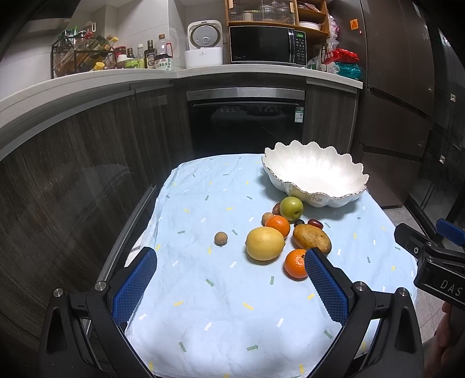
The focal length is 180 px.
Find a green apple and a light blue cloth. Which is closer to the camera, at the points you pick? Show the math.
Green apple: at (291, 208), depth: about 32.8 cm
Light blue cloth: at (221, 291), depth: about 23.7 cm
Depths: 23.7 < 32.8
Answer: light blue cloth
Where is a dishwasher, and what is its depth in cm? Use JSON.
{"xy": [245, 121], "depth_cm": 84.2}
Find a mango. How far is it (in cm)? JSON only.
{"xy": [311, 239], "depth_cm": 26.9}
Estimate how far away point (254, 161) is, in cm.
56.2
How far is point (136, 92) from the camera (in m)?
0.42
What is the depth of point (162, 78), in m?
0.54
